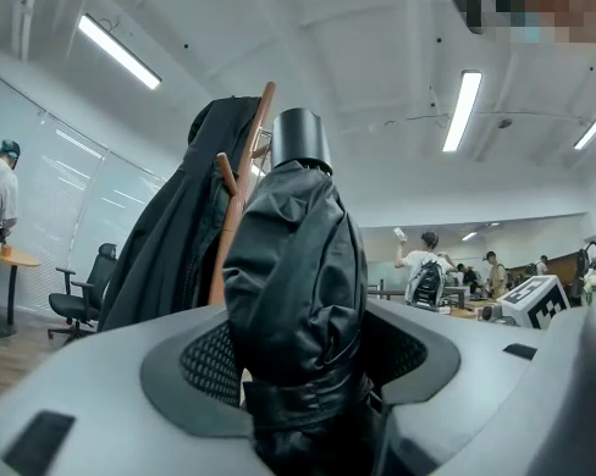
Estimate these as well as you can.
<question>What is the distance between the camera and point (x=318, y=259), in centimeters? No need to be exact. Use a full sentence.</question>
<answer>The z-distance from the camera to point (x=318, y=259) is 9 centimeters.</answer>
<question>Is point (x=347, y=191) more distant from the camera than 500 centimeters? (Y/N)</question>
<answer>N</answer>
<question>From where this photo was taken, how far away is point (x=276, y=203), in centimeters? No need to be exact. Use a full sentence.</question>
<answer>Relative to the camera, point (x=276, y=203) sits at a depth of 10 centimeters.</answer>
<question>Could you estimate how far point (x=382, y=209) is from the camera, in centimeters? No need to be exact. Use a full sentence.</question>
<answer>From the viewpoint of this photo, point (x=382, y=209) is 336 centimeters away.</answer>
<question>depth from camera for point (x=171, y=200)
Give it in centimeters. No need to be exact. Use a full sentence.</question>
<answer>Point (x=171, y=200) has a depth from the camera of 34 centimeters.</answer>
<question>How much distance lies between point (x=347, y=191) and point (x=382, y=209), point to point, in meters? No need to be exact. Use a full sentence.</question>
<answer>The distance from point (x=347, y=191) to point (x=382, y=209) is 0.84 meters.</answer>
